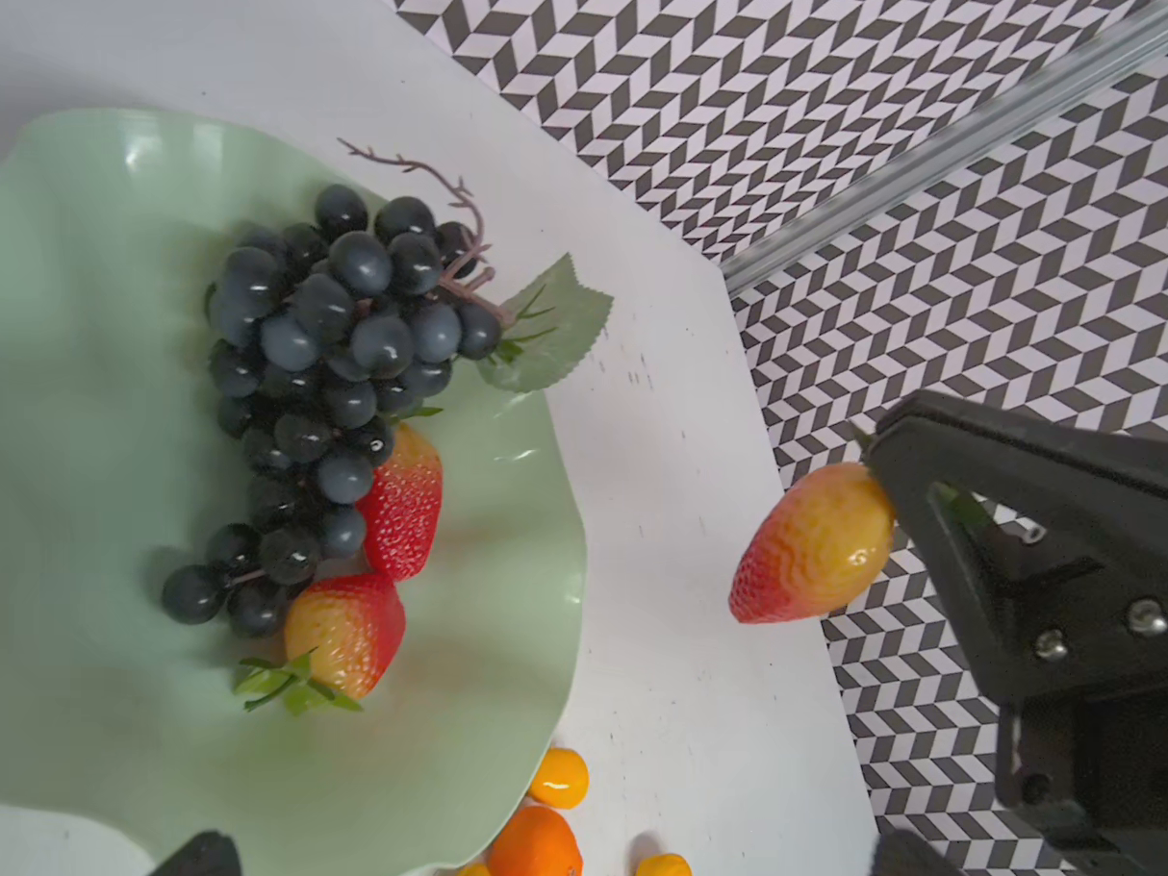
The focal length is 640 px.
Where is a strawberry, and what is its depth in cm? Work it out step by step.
Position in the image: (815, 541)
Edges: (763, 623), (874, 479)
Apparent size = √((874 − 763)² + (623 − 479)²) = 182 px
Actual size ≈ 5.0 cm
Depth = focal length × actual size ÷ apparent size = 640 × 5.0 ÷ 182 = 17.6 cm
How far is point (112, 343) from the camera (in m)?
0.196
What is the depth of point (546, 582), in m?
0.264
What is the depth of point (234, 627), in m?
0.204
